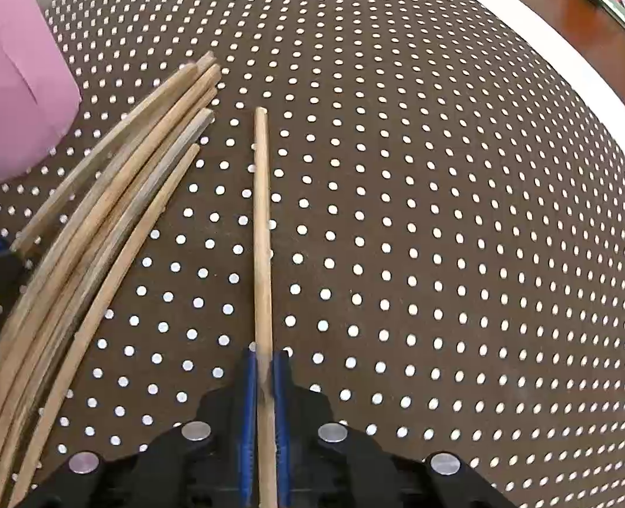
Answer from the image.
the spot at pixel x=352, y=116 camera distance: 6.8 inches
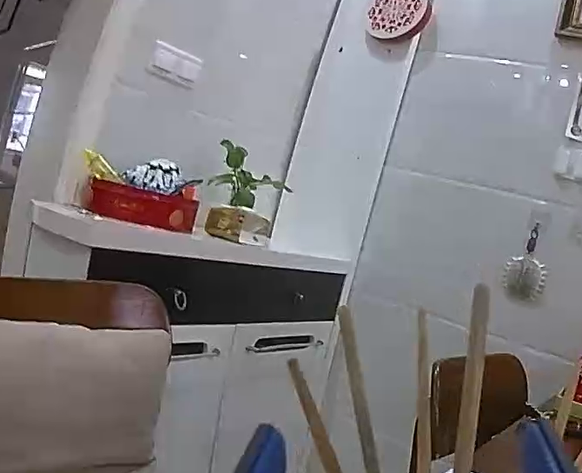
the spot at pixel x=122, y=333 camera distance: 30.6 inches
